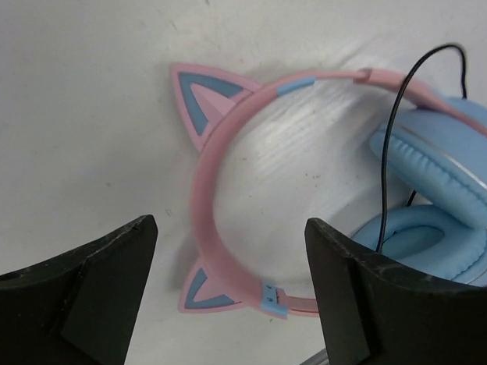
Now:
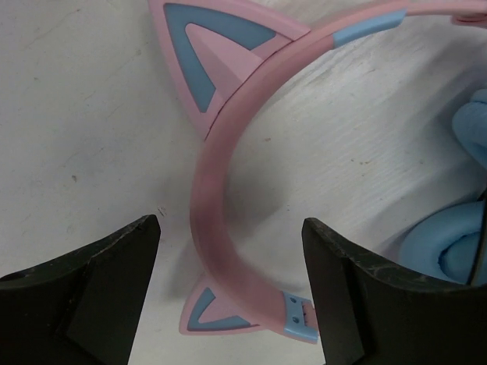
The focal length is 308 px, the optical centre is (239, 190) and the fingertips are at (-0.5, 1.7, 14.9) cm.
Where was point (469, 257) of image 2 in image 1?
[400, 246]
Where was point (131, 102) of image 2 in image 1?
[152, 132]
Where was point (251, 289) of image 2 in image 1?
[235, 273]
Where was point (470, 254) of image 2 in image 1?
[401, 244]
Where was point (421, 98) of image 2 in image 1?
[350, 130]
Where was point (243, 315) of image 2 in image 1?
[229, 294]
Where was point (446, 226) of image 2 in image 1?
[382, 226]
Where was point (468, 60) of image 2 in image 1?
[377, 105]
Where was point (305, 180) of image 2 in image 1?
[273, 189]
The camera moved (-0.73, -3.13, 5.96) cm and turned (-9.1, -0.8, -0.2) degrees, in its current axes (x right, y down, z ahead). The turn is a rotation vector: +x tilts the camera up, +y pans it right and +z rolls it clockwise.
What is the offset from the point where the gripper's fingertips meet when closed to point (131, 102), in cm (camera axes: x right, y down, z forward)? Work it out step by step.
Match in image 1: (152, 132)
Lens distortion: small
Without the rotation = (152, 132) rotated by (9.1, 0.8, 0.2) degrees = (153, 79)
Shift in y = 79 - 102 = -23 px
Pixels from centre = 79 - 190 = -111 px
Depth = (focal length * move down - pixels from centre * move ahead) / shift = (308 * (-3.13) - (-111) * 5.96) / (-23) = (-964.04 - (-661.56)) / (-23) = -302.48 / (-23) = 13.2 cm
Right of the camera = (x - centre x) * depth / focal length = (131 - 239) * 13.2 / 308 = -4.6 cm
Down from the camera = (y - centre y) * depth / focal length = (102 - 190) * 13.2 / 308 = -3.8 cm
From the fingertips = (right, down, depth) - fingertips = (-4.6, -3.8, 13.2) - (-0.5, 1.7, 14.9) = (-4.1, -5.5, -1.7) cm
Between the fingers? no
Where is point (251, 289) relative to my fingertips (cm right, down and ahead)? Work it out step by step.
Match in image 1: (235, 273)
Lens distortion: small
Without the rotation = (235, 273) rotated by (9.1, 0.8, 0.2) degrees = (239, 222)
Shift in y = 222 - 289 = -67 px
Pixels from centre = 222 - 190 = 32 px
Depth = (focal length * move down - pixels from centre * move ahead) / shift = (308 * (-3.13) - 32 * 5.96) / (-67) = (-964.04 - 190.72) / (-67) = -1154.76 / (-67) = 17.2 cm
Right of the camera = (x - centre x) * depth / focal length = (251 - 239) * 17.2 / 308 = 0.7 cm
Down from the camera = (y - centre y) * depth / focal length = (289 - 190) * 17.2 / 308 = 5.5 cm
From the fingertips = (right, down, depth) - fingertips = (0.7, 5.5, 17.2) - (-0.5, 1.7, 14.9) = (1.2, 3.8, 2.3) cm
Between the fingers? no
